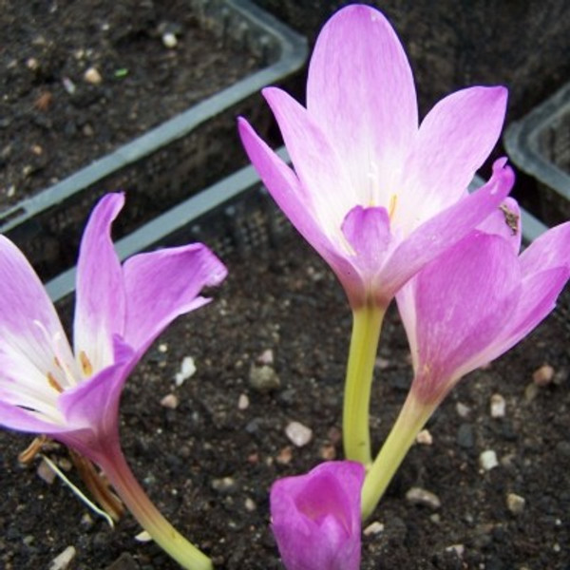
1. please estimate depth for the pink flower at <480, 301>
The pink flower at <480, 301> sits about 16.0 in away.
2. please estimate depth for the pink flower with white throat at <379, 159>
The pink flower with white throat at <379, 159> sits about 16.9 in away.
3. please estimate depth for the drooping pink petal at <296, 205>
The drooping pink petal at <296, 205> sits about 15.6 in away.
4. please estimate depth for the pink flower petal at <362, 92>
The pink flower petal at <362, 92> sits about 16.7 in away.
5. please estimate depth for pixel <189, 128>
Pixel <189, 128> sits about 24.5 in away.
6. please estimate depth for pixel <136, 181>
Pixel <136, 181> sits about 24.3 in away.
